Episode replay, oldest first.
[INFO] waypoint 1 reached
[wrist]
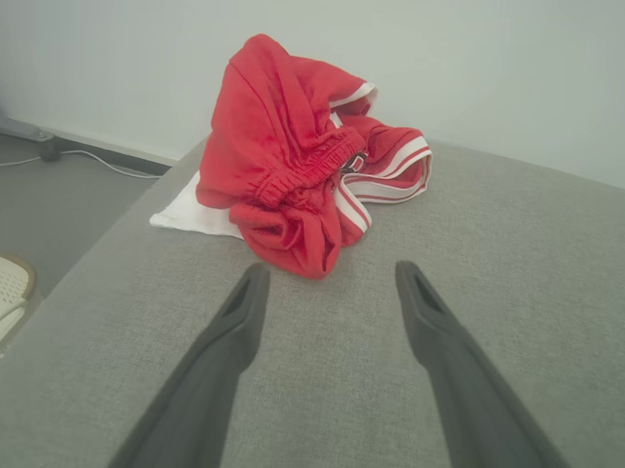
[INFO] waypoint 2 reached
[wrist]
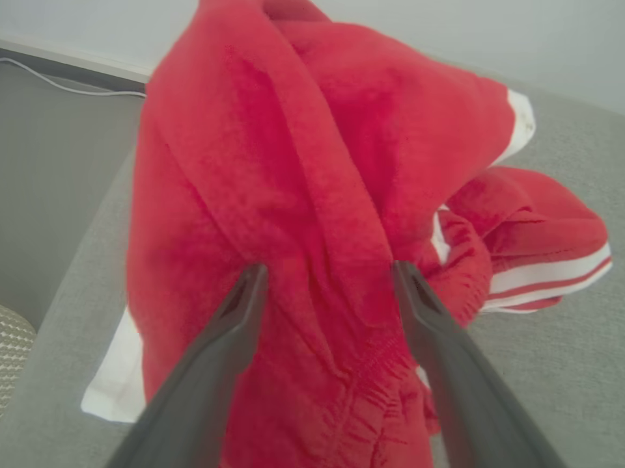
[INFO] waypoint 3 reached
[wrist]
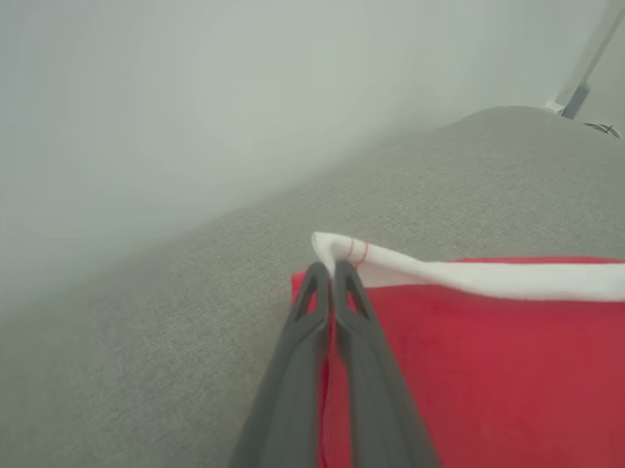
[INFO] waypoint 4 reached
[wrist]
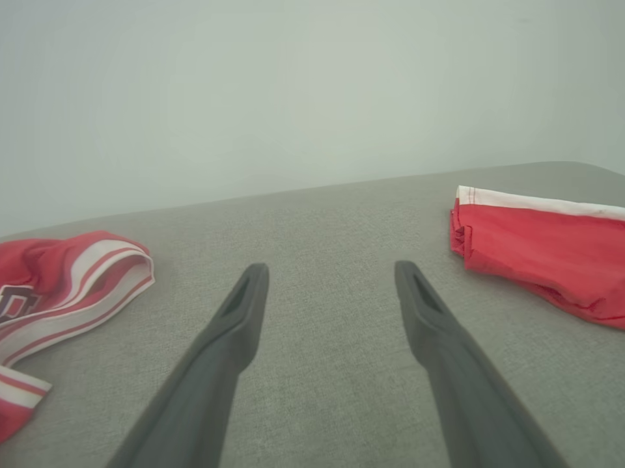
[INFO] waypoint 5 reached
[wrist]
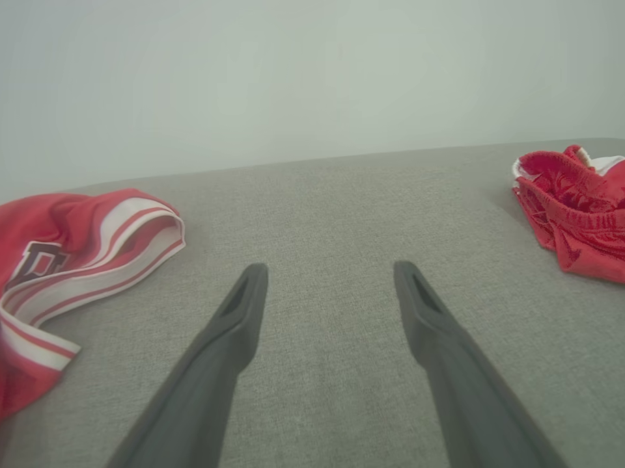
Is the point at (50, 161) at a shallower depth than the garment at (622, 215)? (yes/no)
No.

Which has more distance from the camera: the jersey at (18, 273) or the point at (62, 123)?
The point at (62, 123) is the more distant one.

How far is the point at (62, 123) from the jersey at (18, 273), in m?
Straight line: 0.434 m.

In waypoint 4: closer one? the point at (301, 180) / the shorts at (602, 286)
The shorts at (602, 286) is closer to the camera.

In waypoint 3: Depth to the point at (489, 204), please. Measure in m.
Depth: 0.276 m.

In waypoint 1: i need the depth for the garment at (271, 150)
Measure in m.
The camera is 0.246 m from the garment at (271, 150).

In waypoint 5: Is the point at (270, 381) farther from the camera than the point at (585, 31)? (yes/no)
No.

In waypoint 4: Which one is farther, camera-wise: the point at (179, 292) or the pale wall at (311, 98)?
The pale wall at (311, 98) is further away.

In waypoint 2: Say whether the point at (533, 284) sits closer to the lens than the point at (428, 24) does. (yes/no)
Yes.

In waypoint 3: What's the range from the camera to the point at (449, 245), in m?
It's about 0.232 m away.

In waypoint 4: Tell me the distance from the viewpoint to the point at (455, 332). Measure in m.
The depth is 0.073 m.

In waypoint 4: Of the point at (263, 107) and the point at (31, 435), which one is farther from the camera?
My answer is the point at (263, 107).

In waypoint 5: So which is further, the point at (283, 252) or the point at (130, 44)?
The point at (130, 44) lies farther out.

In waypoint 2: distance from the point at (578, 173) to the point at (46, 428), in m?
Estimated: 0.390 m.

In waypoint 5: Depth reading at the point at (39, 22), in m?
Roughly 0.436 m from the viewpoint.

